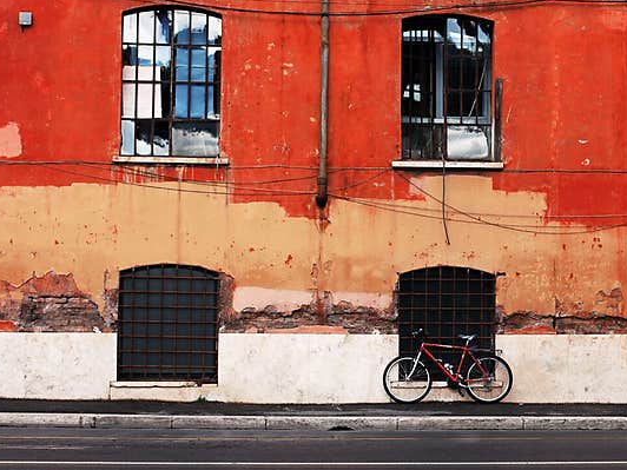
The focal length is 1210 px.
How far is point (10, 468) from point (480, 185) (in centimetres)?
886

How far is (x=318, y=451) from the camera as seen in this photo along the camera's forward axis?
12174 millimetres

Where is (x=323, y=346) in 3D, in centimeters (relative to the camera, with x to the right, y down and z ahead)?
(14, 159, 1720)

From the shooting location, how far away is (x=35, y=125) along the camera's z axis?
17.5m

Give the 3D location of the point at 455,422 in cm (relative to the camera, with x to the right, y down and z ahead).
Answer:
(182, 240, 1538)

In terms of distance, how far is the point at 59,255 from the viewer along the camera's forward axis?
1737 centimetres

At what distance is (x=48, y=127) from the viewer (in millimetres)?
17462

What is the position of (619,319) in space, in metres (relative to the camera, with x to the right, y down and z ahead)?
(4.47, 1.24, 17.43)

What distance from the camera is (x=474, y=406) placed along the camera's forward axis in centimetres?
1666

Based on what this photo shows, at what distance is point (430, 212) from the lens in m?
17.4

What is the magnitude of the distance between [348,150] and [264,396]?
3718 millimetres

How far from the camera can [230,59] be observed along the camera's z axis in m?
17.6

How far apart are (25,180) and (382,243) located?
5140mm

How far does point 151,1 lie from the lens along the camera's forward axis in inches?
693

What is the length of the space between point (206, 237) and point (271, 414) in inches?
117

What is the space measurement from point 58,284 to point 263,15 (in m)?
4.83

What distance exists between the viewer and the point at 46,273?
1737 centimetres

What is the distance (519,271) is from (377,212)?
2.23 metres
